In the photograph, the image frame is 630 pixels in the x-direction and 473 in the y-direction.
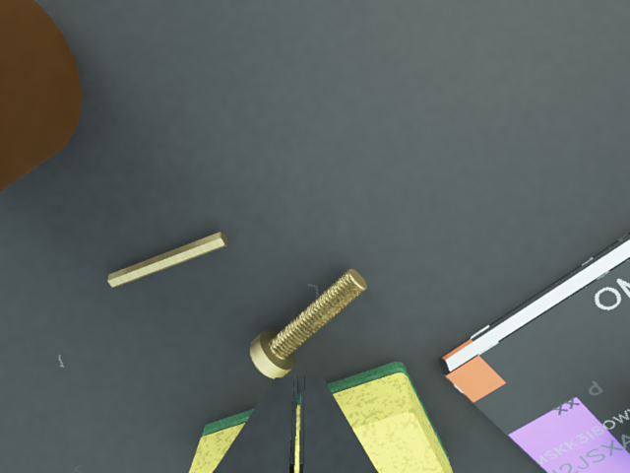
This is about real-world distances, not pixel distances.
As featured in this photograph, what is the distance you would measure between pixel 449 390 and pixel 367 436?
50 mm

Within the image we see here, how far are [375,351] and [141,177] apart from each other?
117 millimetres

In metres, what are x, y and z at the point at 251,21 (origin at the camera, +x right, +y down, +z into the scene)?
(-0.020, -0.067, 0.132)

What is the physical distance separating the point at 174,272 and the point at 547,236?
144 millimetres

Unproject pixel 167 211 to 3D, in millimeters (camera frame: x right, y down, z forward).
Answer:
(-55, -9, 159)

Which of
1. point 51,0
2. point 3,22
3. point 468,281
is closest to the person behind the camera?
point 3,22

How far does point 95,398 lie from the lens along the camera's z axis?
0.656 ft

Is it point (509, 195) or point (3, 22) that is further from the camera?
point (509, 195)

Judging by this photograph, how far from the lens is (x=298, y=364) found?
0.613 ft

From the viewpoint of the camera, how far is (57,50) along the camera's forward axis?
0.421ft

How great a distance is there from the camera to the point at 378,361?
184mm

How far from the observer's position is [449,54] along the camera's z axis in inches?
5.25

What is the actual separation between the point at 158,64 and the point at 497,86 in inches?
4.33

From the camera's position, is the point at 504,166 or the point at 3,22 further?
the point at 504,166

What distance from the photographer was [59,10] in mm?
132

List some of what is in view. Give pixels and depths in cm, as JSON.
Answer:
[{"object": "sponge", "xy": [371, 416], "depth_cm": 16.3}, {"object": "bolt", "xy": [302, 327], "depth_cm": 16.3}]

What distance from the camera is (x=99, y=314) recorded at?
0.180m

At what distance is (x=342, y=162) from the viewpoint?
0.149 metres
